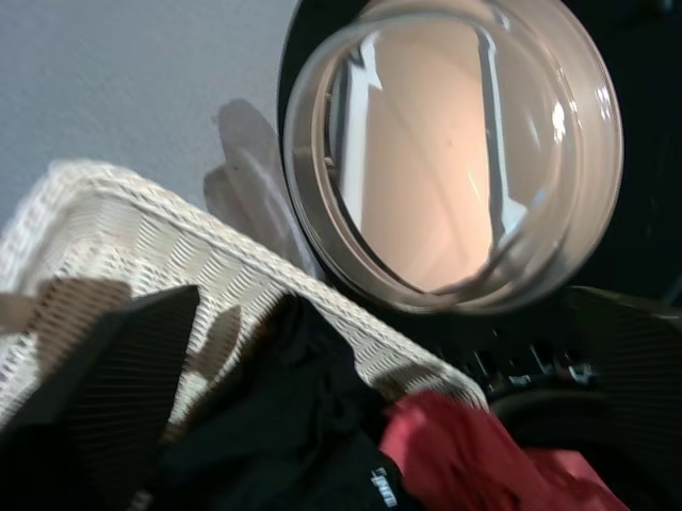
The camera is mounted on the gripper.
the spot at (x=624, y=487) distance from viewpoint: 0.33 m
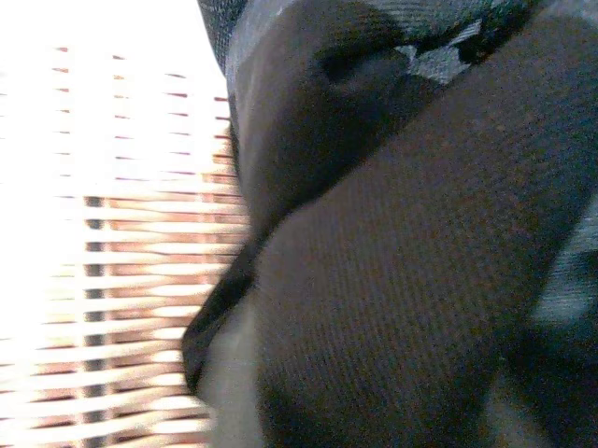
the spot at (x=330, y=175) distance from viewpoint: 0.07 m
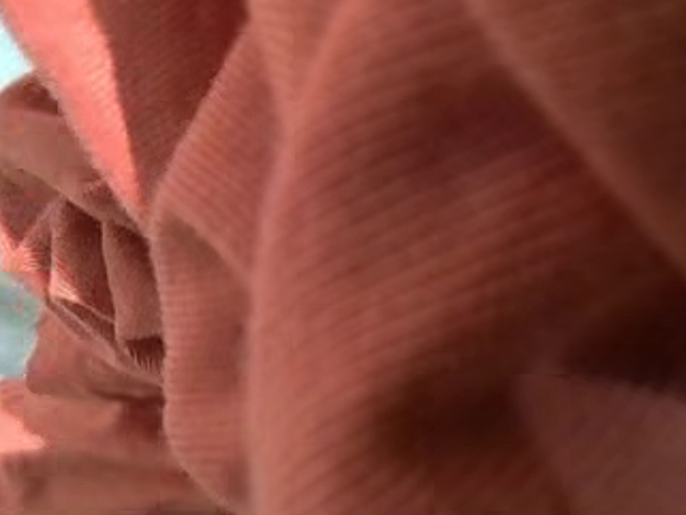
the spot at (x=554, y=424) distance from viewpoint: 0.06 m
